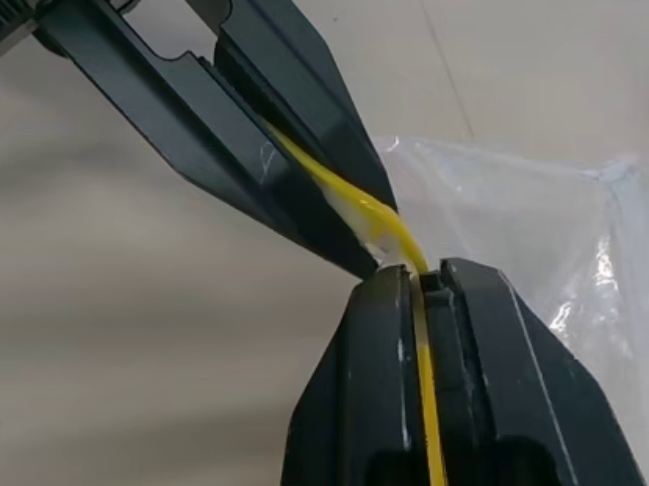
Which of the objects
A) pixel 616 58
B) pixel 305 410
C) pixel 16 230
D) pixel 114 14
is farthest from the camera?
pixel 616 58

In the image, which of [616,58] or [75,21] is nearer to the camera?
[75,21]

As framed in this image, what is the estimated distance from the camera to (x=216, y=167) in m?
0.110

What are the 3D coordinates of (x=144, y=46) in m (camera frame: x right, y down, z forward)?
(-0.031, -0.035, 0.110)

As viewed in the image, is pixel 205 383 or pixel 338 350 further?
pixel 205 383

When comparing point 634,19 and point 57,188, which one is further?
point 634,19

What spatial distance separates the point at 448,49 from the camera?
0.948 feet

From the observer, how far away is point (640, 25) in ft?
1.440

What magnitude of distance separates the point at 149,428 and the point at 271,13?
0.102 meters

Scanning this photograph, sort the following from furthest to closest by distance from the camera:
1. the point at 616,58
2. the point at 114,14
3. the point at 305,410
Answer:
the point at 616,58, the point at 114,14, the point at 305,410

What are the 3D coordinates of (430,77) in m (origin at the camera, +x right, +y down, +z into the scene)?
(0.048, -0.074, 0.272)

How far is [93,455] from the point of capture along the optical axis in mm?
146

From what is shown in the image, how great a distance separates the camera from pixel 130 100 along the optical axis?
110mm

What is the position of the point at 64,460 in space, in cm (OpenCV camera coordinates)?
(-5.8, 4.9, 14.2)

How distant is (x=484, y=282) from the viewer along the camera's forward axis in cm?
7.8

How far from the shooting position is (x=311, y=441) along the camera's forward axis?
0.211 ft

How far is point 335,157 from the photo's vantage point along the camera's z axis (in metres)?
0.112

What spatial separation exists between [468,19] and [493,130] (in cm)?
7.2

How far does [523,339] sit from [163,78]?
76mm

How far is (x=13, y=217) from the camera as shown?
15.5 cm

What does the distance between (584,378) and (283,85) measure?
0.073 m
